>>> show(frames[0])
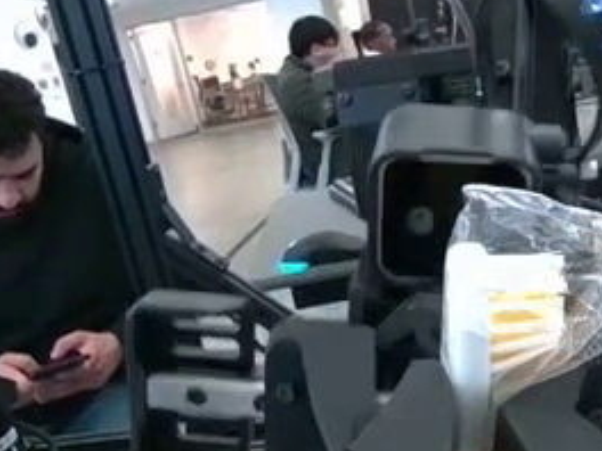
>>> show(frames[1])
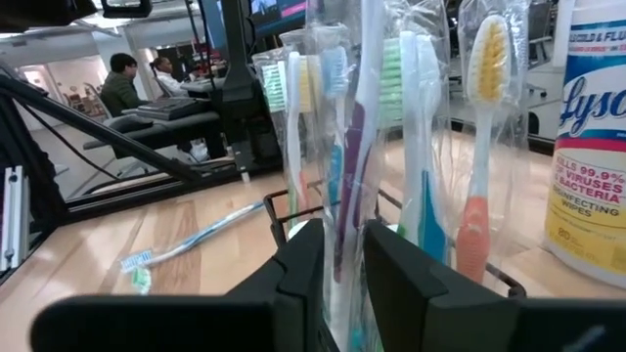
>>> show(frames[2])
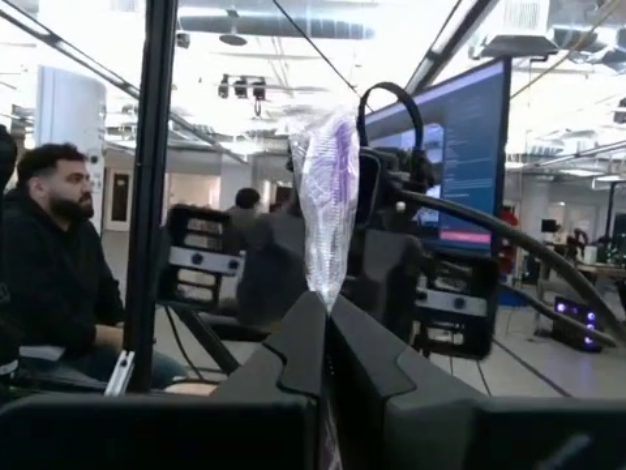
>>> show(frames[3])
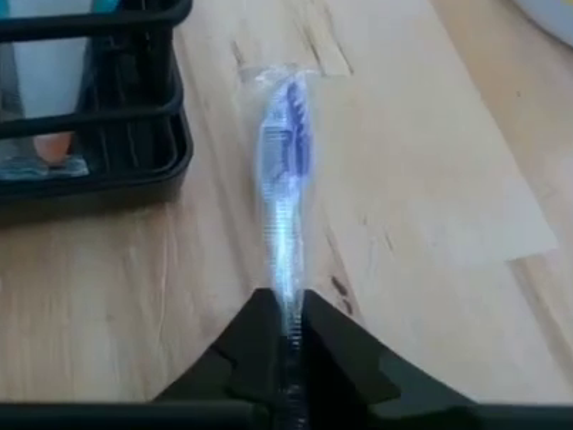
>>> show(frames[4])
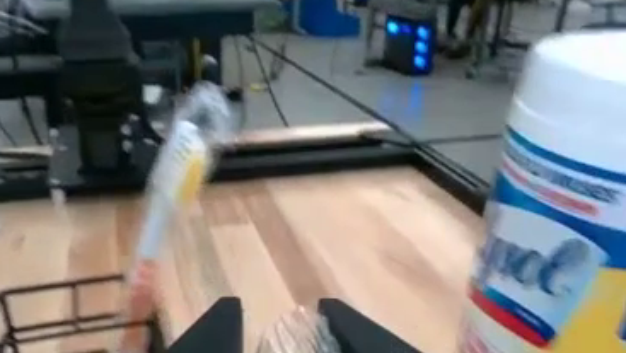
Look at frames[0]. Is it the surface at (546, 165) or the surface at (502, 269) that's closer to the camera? surface at (502, 269)
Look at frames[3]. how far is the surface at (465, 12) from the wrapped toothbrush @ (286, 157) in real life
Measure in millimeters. 107
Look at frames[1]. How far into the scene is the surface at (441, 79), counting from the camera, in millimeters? 107
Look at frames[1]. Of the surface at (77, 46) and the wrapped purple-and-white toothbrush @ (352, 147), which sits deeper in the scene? surface at (77, 46)
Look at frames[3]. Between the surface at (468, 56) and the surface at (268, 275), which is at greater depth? surface at (468, 56)
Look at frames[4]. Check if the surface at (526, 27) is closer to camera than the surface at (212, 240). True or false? false
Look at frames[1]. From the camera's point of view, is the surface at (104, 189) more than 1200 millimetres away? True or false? false
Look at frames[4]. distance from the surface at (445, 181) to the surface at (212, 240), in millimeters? 284
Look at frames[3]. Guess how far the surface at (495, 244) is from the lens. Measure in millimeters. 139
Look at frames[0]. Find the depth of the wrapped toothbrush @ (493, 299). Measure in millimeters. 94
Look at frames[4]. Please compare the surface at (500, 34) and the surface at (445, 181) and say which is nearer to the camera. surface at (445, 181)
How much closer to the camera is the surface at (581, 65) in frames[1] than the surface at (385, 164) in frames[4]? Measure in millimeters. 489
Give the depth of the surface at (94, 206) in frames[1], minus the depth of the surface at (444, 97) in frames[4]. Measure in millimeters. -3889
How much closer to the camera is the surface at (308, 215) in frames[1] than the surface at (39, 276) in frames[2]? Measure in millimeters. 891
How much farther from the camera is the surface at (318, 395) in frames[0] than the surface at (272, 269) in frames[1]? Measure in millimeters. 115
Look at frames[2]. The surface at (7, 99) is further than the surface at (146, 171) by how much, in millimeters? 3561
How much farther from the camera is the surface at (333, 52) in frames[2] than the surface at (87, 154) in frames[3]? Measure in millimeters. 3613
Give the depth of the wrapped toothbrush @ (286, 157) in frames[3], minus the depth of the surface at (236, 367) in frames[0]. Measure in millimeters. -104
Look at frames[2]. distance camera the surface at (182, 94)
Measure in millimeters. 4602
